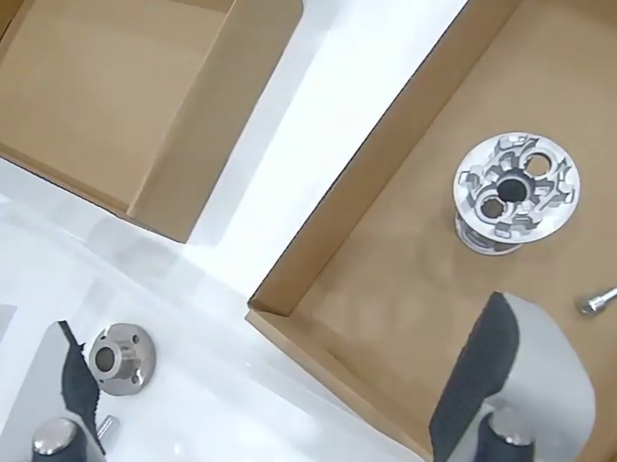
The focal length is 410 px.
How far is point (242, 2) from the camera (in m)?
0.242
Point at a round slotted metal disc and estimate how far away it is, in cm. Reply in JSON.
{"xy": [519, 189], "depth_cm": 20.1}
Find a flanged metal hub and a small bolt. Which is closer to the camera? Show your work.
Flanged metal hub: at (123, 358), depth: about 29.1 cm
Small bolt: at (598, 300), depth: about 22.3 cm
Comparison: 22.3 < 29.1
Closer to the camera: small bolt
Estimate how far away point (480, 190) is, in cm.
20.4
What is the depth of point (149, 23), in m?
0.354
